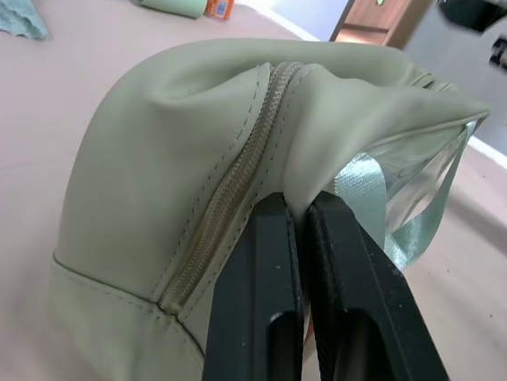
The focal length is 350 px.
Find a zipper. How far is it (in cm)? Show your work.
Location: (228, 197)
Edges: (170, 313), (293, 62)
Span in pixels = sqrt((293 - 170)**2 + (313 - 62)**2) = 280 px
True span ~ 8.5 cm
Distance from the camera = focal length * true span / span in pixels = 350 * 8.5 / 280 = 10.6 cm
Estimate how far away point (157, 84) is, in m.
0.104
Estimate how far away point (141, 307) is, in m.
0.112
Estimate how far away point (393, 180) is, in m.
0.133
